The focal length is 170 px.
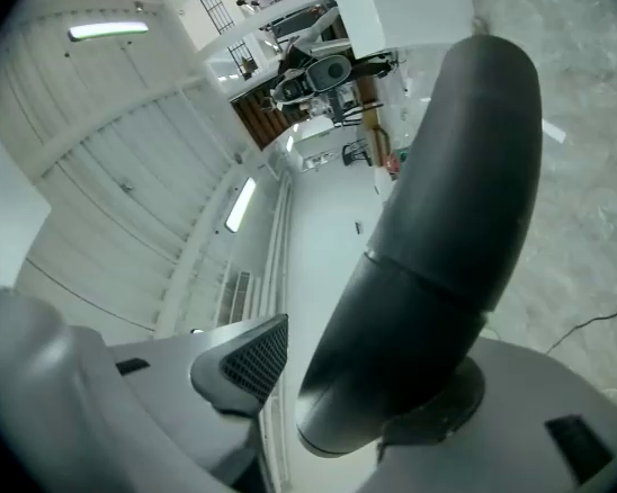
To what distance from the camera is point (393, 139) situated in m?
2.351

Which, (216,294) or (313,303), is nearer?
(216,294)

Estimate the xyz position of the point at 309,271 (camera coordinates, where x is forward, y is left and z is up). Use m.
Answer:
(2.954, -0.006, -0.441)

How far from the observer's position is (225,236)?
2.498m

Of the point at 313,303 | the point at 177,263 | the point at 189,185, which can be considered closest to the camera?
the point at 177,263

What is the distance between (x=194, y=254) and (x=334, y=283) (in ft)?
6.390

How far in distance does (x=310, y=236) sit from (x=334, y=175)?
6.404 ft

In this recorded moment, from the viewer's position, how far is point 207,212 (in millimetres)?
2134

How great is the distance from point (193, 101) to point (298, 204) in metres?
3.039

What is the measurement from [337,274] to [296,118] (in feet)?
14.338

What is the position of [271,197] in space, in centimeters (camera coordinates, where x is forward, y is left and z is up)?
(397.8, 89.2, 116.0)

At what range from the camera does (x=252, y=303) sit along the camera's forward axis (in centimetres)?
238.4

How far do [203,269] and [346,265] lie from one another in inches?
80.36

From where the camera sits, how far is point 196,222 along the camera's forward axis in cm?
206.0

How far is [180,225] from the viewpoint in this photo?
6.017ft

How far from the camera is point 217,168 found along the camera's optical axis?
8.387 feet

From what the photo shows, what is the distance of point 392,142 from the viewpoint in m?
2.491

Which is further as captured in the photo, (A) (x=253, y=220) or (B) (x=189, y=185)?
(A) (x=253, y=220)

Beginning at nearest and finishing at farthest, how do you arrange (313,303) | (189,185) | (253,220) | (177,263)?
(177,263)
(189,185)
(313,303)
(253,220)

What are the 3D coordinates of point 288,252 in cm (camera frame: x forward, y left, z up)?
(340.7, 39.3, -12.6)

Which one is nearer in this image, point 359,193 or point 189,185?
point 189,185

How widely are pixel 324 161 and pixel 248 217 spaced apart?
311.6cm

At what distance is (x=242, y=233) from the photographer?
2860 mm
